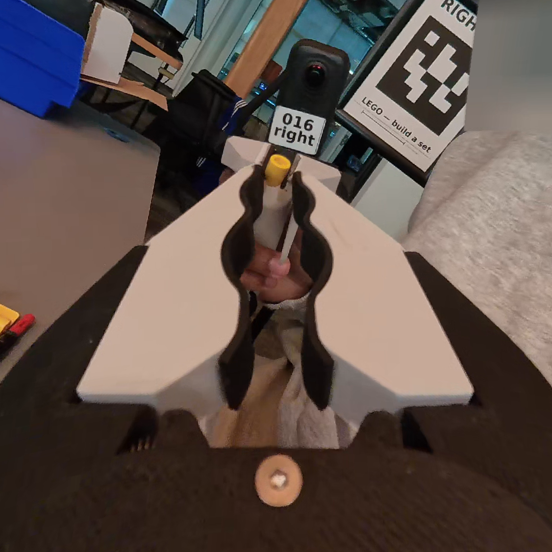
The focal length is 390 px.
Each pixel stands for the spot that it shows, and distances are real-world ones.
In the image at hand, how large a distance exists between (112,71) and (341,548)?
0.538m

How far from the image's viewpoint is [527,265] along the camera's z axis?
0.228 m

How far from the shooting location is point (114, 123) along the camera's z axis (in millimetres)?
571

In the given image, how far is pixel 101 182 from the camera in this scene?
0.383m

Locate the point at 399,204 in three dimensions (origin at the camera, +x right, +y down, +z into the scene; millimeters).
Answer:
(980, -601, 3026)

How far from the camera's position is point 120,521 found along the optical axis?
0.053 metres

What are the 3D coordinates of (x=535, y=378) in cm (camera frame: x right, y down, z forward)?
(4.4, 1.6, 7.0)

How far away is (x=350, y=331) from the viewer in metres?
0.077

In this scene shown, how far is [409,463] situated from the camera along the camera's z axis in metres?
0.056

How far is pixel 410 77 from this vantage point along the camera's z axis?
66.1 centimetres

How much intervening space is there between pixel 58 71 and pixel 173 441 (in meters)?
0.459

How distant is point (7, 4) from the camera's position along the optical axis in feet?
1.121

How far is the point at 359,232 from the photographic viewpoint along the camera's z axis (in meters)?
0.100

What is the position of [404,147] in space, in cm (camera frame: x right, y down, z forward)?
(24.4, -25.0, 70.7)

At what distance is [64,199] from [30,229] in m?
0.063

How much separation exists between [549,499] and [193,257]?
0.074m

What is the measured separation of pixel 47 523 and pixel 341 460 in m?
0.036
